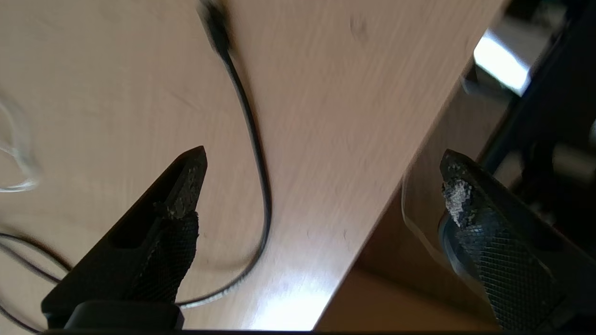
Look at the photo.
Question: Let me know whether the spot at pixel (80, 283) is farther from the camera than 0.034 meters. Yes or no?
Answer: yes

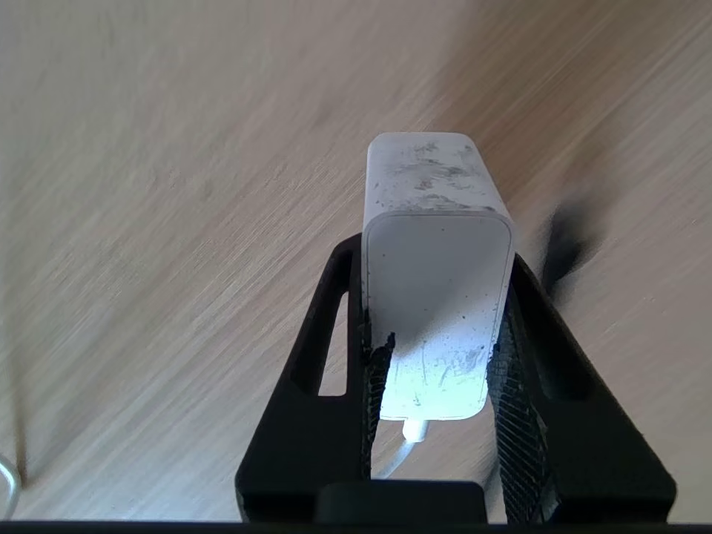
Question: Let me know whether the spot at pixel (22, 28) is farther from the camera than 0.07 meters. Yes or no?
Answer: yes

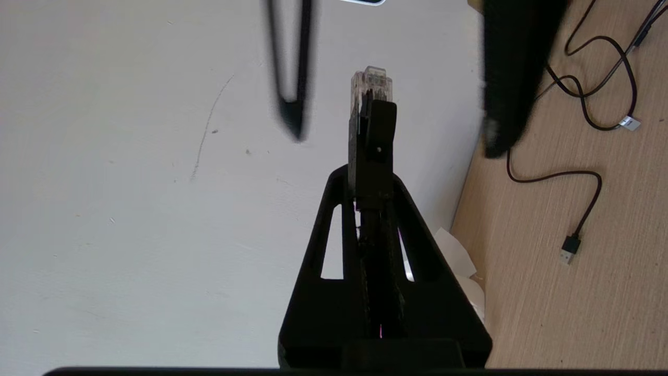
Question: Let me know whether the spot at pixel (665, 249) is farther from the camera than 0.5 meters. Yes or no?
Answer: no

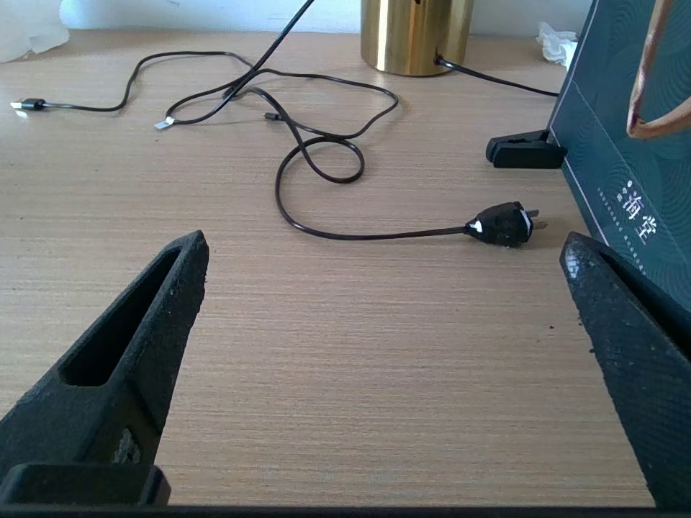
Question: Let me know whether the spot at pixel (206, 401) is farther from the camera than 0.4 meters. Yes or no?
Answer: no

